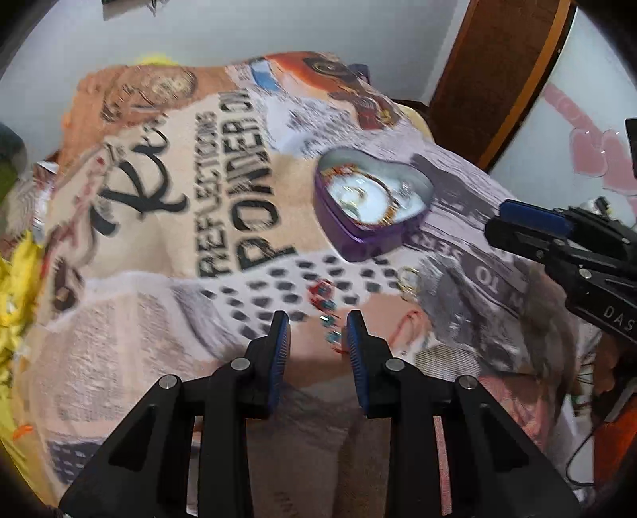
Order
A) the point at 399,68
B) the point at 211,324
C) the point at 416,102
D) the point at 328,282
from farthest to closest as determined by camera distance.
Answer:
the point at 416,102, the point at 399,68, the point at 328,282, the point at 211,324

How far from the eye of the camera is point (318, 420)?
0.097 m

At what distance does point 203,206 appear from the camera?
0.182 m

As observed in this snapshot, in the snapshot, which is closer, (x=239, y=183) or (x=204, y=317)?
(x=204, y=317)

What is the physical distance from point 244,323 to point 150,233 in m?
0.102

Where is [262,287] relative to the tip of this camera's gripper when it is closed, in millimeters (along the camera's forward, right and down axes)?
(24, -36, -15)

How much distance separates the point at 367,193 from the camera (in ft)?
0.625

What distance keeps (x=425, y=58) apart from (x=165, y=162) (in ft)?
7.069

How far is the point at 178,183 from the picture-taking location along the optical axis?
19.0cm

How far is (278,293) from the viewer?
152 millimetres

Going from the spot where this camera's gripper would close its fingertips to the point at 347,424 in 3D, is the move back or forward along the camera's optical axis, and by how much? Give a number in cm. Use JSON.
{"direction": "back", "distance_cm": 3.0}

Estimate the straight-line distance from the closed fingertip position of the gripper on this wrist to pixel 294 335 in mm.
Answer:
18

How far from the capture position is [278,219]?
0.636 feet

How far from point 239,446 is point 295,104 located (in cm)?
34.8

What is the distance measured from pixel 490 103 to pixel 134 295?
6.858ft

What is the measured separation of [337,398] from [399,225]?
0.381 ft

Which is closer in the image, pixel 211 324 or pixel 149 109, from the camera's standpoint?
pixel 211 324

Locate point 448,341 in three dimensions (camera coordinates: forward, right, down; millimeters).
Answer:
(146, 90, 59)

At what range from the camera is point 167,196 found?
0.590 feet

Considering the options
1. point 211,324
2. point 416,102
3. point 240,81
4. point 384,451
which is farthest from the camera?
point 416,102

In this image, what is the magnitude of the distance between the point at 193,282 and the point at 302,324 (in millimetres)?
76

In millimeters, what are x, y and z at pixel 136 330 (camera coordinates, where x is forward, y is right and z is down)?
(99, -97, 39)

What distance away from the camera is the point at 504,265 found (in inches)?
6.99

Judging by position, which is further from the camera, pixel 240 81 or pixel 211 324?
pixel 240 81

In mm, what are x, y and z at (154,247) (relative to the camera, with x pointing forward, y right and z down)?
(146, -118, -7)

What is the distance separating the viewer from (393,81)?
1.518m

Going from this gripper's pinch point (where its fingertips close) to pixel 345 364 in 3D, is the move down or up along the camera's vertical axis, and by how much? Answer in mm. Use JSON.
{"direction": "down", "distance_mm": 27}
